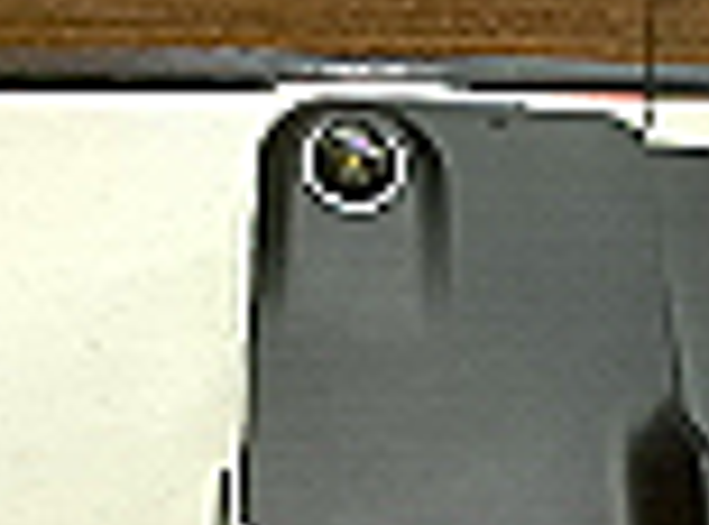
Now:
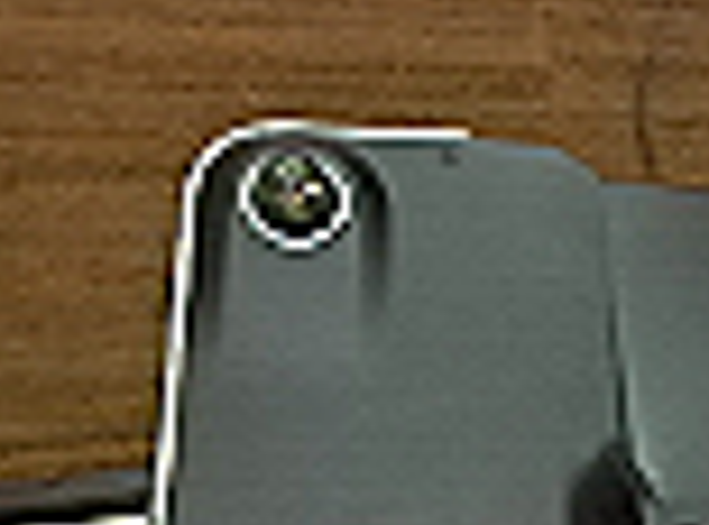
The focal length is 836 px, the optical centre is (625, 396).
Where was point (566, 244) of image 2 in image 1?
[618, 204]
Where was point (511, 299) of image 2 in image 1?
[565, 260]
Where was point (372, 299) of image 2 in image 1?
[431, 261]
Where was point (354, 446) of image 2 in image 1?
[419, 405]
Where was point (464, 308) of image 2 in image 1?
[521, 269]
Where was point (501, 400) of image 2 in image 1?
[559, 359]
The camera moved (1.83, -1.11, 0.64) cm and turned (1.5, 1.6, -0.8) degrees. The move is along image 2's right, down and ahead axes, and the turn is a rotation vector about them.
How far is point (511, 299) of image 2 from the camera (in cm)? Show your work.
Same point in image 1: (565, 260)
Lens distortion: small
With the camera's turn undone = (565, 260) rotated by (-1.5, -1.6, 0.8) degrees = (544, 281)
Disparity in x = 544 - 511 = 33 px
Pixels from centre = 544 - 625 = -81 px
Depth = (focal length · move right - pixels from centre · move ahead) / disparity = (836 · 1.83 - (-81) · 0.64) / 33 = (1529.88 - (-51.84)) / 33 = 1581.72 / 33 = 47.9 cm
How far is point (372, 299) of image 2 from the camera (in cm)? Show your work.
Same point in image 1: (431, 261)
Lens distortion: small
With the camera's turn undone = (431, 261) rotated by (-1.5, -1.6, 0.8) degrees = (409, 280)
Disparity in x = 409 - 372 = 37 px
Pixels from centre = 409 - 625 = -216 px
Depth = (focal length · move right - pixels from centre · move ahead) / disparity = (836 · 1.83 - (-216) · 0.64) / 37 = (1529.88 - (-138.24)) / 37 = 1668.12 / 37 = 45.1 cm
